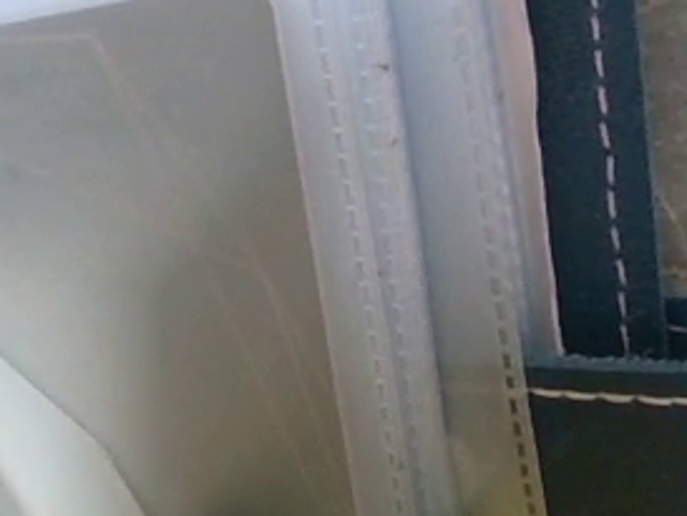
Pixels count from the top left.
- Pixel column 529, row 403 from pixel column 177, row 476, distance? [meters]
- 0.033 m
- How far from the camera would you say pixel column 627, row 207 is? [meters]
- 0.085 m
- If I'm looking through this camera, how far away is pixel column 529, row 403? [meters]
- 0.085 m
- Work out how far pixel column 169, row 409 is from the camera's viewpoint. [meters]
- 0.090 m
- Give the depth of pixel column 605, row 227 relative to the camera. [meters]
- 0.085 m
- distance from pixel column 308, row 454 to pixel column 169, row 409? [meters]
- 0.014 m
